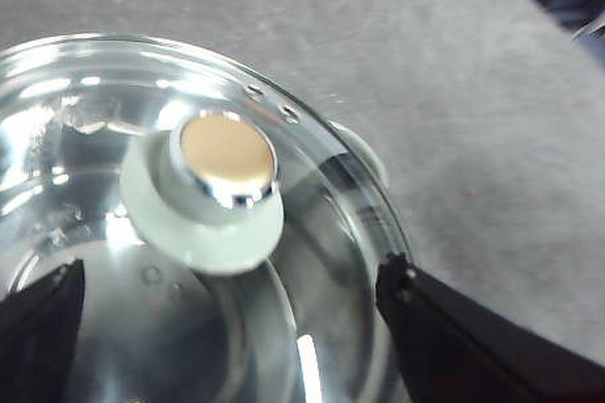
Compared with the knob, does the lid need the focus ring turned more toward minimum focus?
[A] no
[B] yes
[A]
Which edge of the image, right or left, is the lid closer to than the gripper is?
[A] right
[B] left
[B]
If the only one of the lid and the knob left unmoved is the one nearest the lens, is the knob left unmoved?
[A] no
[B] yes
[B]
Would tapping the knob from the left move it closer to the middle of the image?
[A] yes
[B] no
[A]
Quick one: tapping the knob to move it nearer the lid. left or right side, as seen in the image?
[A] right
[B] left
[A]
